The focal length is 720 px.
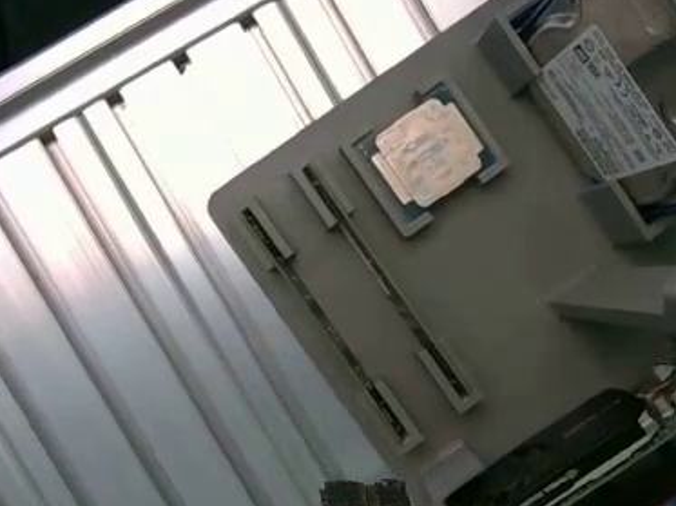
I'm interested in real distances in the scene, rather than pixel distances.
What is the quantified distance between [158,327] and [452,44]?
209mm

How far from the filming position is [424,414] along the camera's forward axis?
35.9cm

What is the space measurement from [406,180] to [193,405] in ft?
0.518

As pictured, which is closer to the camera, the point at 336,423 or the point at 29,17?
the point at 336,423

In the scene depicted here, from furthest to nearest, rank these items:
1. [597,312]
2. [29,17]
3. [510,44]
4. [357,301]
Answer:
[29,17] → [357,301] → [510,44] → [597,312]

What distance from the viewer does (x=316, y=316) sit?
0.359m

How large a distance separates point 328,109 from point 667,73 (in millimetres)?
171

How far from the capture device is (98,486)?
363mm

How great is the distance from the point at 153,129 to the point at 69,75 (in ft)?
0.167

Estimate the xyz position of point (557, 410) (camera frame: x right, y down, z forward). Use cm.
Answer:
(11.2, 8.1, 36.1)

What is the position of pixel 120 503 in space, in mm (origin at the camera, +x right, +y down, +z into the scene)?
(-113, 130, 363)

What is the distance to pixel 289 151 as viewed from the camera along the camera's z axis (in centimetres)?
36.4

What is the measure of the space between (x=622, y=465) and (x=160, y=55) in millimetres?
293

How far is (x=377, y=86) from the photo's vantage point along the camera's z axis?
14.44 inches

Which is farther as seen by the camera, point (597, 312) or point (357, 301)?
point (357, 301)

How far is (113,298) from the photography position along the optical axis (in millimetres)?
367

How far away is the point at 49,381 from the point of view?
14.35 inches

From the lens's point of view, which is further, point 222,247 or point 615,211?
point 222,247

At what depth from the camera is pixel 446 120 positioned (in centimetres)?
35.3

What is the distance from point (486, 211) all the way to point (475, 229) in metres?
0.011

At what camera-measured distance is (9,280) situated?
36.6 centimetres

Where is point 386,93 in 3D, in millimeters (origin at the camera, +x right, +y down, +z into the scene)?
(25, -80, 366)

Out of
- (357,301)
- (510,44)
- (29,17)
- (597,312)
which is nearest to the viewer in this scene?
(597,312)
